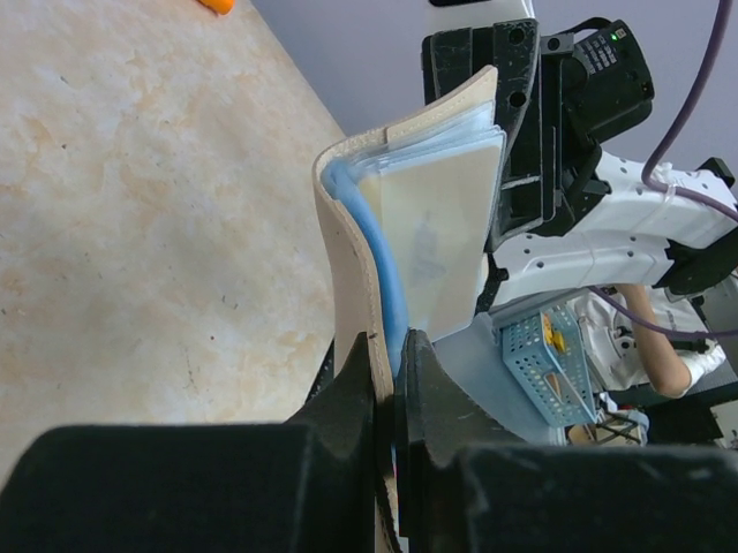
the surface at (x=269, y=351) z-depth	16.6 inches
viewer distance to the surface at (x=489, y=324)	35.3 inches
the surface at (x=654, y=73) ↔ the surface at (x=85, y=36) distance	26.0 inches
